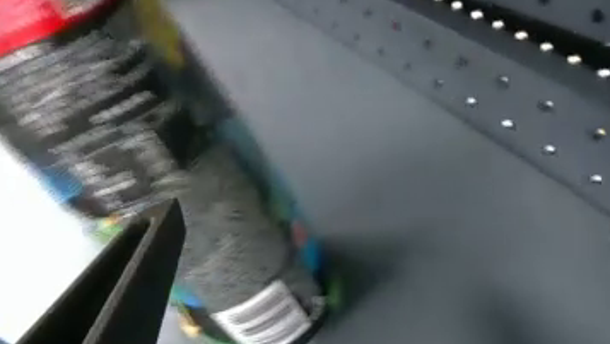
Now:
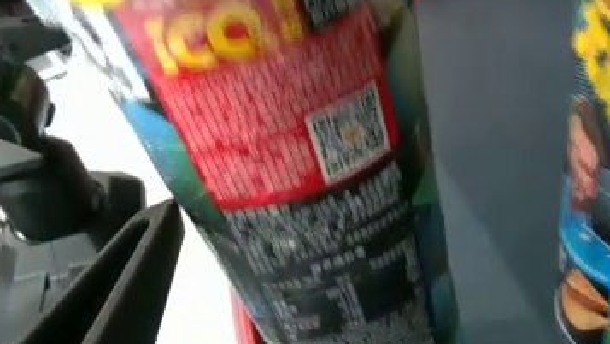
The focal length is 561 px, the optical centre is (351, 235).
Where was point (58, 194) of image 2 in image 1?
out of view
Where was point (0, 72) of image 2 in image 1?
out of view
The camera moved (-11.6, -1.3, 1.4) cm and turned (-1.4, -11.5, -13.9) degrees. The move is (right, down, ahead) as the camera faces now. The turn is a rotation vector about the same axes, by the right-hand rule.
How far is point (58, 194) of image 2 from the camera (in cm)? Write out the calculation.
In image 1: out of view, so can't triangulate
Depth by eye ≈ 49.1 cm
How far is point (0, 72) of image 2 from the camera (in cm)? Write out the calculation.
In image 1: out of view, so can't triangulate
Depth by eye ≈ 39.4 cm
